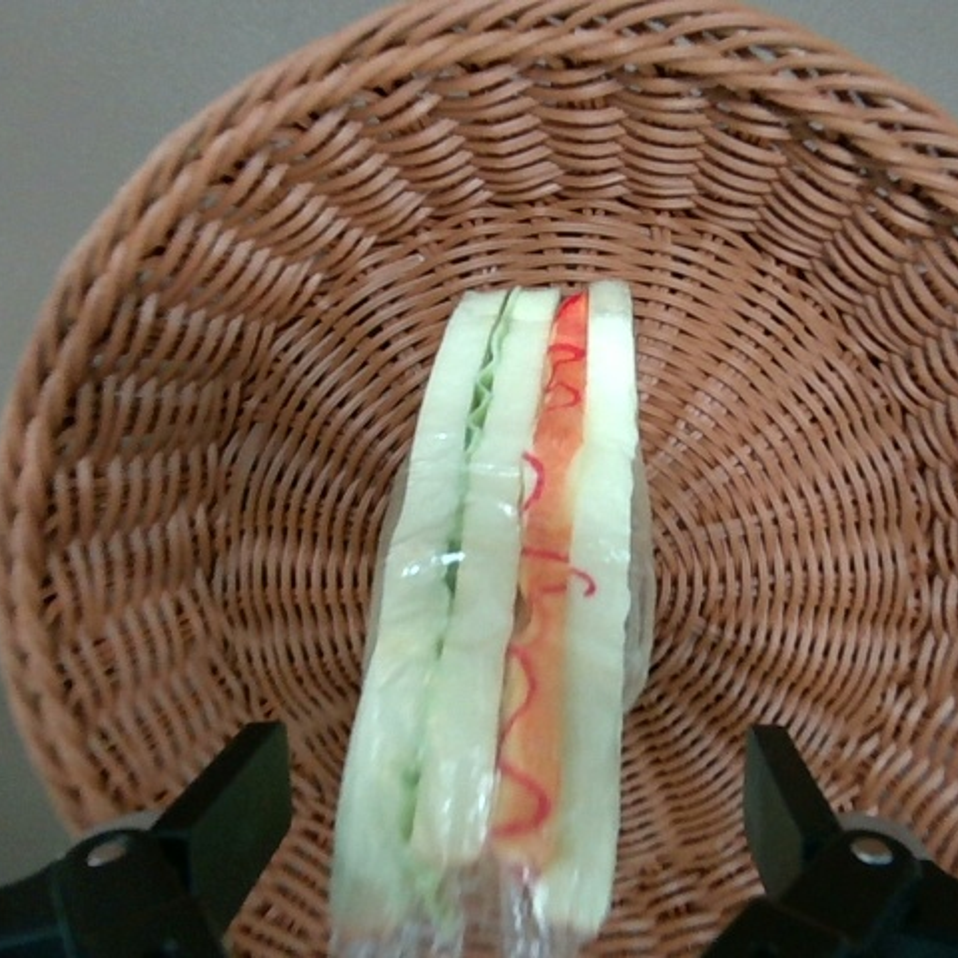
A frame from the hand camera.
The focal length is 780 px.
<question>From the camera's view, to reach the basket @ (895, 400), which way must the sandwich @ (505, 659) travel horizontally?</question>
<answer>right</answer>
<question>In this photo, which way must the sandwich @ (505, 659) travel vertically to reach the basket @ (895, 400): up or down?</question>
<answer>up</answer>
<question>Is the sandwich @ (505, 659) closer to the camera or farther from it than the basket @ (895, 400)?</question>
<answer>closer</answer>
